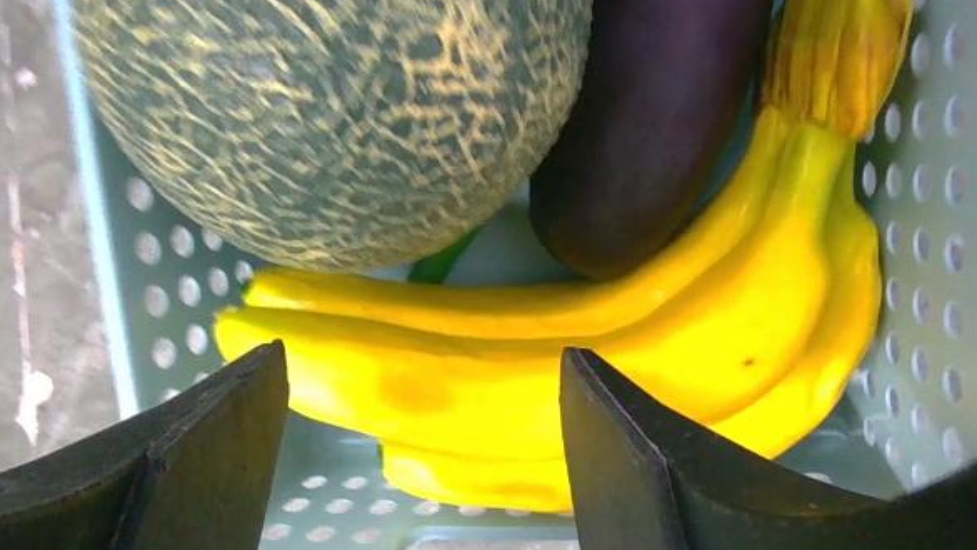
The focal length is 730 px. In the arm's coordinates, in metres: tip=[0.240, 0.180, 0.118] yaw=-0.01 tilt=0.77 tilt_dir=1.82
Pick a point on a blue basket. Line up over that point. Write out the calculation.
Blue basket: at (974, 209)
Going straight down, the gripper lands at: (479, 311)
Error right in the picture ≈ 0.112 m
Error up in the picture ≈ 0.030 m
Picture right, in the arm's axes = (cos(yaw), sin(yaw)) = (cos(-0.01), sin(-0.01)) = (1.000, -0.010)
Picture up, in the arm's axes = (-sin(yaw), cos(yaw)) = (0.010, 1.000)
Move = error right × picture right + error up × picture up = 0.112 × (1.000, -0.010) + 0.030 × (0.010, 1.000) = (0.112, 0.029) m
Goal = tip + move = (0.240, 0.180) + (0.112, 0.029) = (0.352, 0.209) m
Length of the move = √(0.112² + 0.029²) = 0.116 m
Already lined up (within 0.02 m)? 0.116 ≥ 0.02, so no
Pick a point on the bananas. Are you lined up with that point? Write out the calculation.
Bananas: at (681, 332)
Going straight down, the gripper lands at: (479, 311)
Error right in the picture ≈ 0.053 m
Error up in the picture ≈ -0.001 m
Picture right, in the arm's axes = (cos(yaw), sin(yaw)) = (cos(-0.01), sin(-0.01)) = (1.000, -0.010)
Picture up, in the arm's axes = (-sin(yaw), cos(yaw)) = (0.010, 1.000)
Move = error right × picture right + error up × picture up = 0.053 × (1.000, -0.010) + (-0.001) × (0.010, 1.000) = (0.053, -0.002) m
Goal = tip + move = (0.240, 0.180) + (0.053, -0.002) = (0.293, 0.178) m
Length of the move = √(0.053² + (-0.002)²) = 0.053 m
Lined up (within 0.02 m)? 0.053 ≥ 0.02, so no
